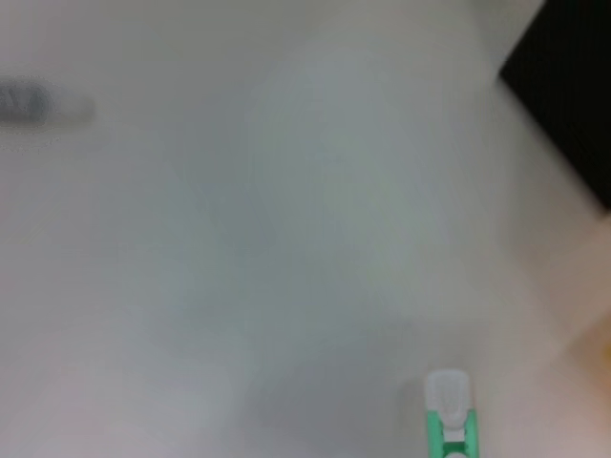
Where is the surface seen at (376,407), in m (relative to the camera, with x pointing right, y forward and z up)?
(0.023, 0.208, -0.064)

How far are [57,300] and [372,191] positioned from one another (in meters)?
0.124

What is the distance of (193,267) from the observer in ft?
0.709

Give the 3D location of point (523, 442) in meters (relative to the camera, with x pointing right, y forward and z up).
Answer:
(0.075, 0.208, -0.076)

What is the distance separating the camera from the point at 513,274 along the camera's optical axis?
222 millimetres

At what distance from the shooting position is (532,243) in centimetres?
22.5

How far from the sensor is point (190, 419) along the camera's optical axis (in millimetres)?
204

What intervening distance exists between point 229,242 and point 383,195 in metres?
0.062

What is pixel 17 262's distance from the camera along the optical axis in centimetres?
21.3

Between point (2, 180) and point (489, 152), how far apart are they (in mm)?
188

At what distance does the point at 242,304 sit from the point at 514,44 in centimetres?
15.5

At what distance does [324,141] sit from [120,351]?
0.110 meters

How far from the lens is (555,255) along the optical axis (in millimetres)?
224

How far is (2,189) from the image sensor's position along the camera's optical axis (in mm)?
219

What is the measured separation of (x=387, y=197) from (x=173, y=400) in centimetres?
10.9

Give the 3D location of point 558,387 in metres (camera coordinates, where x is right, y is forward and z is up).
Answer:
(0.090, 0.213, -0.058)

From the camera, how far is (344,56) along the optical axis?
0.781 ft

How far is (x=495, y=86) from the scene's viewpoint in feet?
0.782
